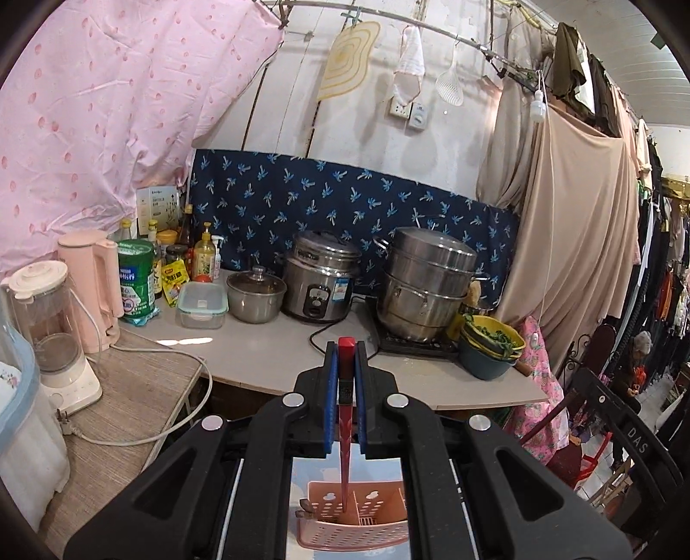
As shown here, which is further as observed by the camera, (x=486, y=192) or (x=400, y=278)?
(x=486, y=192)

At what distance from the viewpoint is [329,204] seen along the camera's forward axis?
993 mm

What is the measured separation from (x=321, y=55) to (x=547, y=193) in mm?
1177

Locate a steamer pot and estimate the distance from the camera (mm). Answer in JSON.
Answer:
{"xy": [424, 284], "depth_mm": 726}

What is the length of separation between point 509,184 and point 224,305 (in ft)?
4.064

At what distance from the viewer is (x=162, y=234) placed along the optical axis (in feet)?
2.550

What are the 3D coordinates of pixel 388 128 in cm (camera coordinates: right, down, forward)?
(18.7, -65.9, 101.4)

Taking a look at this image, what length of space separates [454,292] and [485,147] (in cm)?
85.7

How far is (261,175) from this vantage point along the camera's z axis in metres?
0.941

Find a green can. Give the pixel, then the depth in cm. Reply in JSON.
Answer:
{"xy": [136, 280], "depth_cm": 51.4}

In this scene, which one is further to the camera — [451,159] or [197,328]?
[451,159]

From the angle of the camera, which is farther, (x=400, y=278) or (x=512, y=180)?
(x=512, y=180)

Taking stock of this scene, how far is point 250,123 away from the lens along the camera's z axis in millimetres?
952

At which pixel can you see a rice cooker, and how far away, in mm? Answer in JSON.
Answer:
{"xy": [321, 284], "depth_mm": 791}

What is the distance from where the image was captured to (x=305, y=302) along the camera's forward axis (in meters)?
0.805

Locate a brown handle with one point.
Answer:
(306, 508)

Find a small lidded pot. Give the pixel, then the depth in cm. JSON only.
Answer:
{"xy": [256, 293], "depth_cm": 72.3}

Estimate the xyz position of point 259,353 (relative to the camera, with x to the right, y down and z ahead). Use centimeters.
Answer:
(-22.1, 18.9, 63.3)

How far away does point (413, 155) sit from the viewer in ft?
3.485

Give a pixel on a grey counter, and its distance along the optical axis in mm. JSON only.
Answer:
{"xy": [275, 348], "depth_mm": 669}

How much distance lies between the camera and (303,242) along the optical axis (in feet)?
2.593

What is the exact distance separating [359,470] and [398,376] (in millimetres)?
317

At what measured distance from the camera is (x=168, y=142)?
659 mm
